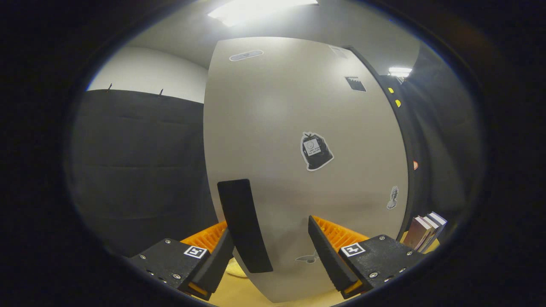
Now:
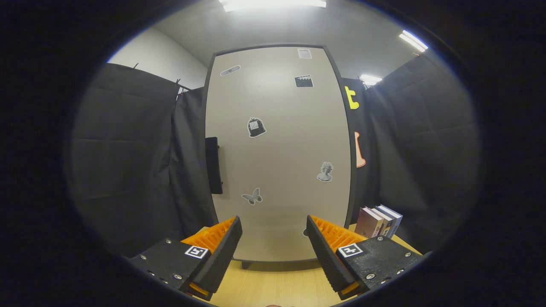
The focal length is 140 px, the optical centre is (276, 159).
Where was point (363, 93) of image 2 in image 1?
[400, 88]
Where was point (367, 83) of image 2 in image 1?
[400, 77]
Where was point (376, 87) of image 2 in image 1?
[409, 80]
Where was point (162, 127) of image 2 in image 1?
[193, 151]
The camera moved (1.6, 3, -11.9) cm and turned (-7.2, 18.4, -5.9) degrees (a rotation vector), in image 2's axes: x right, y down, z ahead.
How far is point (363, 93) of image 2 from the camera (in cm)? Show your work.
In image 1: (400, 88)
Lens distortion: too large to triangulate
Depth by eye ≈ 90.9 cm
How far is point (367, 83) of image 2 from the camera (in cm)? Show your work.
In image 1: (400, 77)
Lens distortion: too large to triangulate
Depth by eye ≈ 88.7 cm
